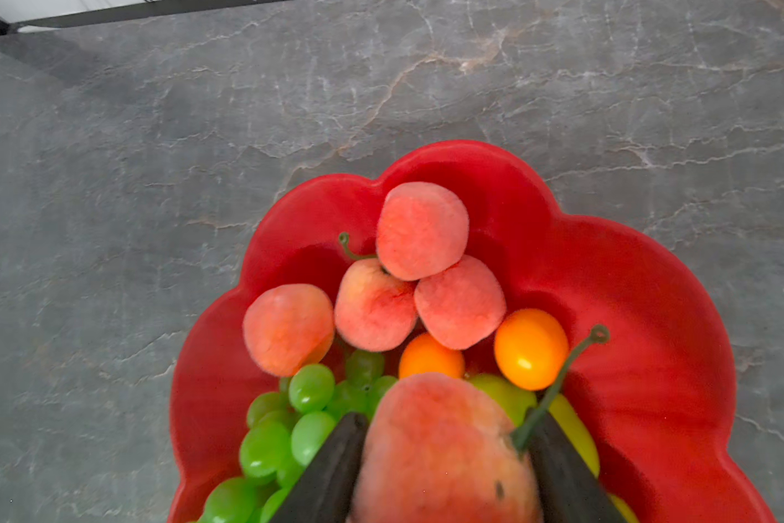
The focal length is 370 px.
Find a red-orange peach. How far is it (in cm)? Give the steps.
Location: (462, 308)
Edge pixels: (424, 325), (498, 282)
Size in pixels = √((498 - 424)² + (325 - 282)²) = 86 px
True size ≈ 3.8 cm
Distance from the camera = focal length × true size / size in pixels = 370 × 3.8 / 86 = 16.3 cm
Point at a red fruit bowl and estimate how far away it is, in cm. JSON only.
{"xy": [650, 389], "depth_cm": 14.1}
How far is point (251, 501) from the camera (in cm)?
15.6
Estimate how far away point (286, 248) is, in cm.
19.5
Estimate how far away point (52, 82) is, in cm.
38.4
